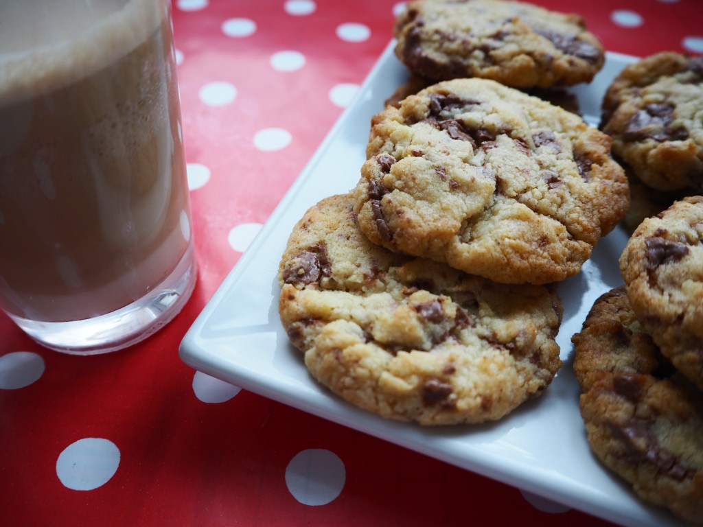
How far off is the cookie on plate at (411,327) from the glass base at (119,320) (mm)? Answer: 91 mm
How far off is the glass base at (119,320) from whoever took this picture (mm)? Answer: 278 mm
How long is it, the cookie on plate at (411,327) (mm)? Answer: 71 mm
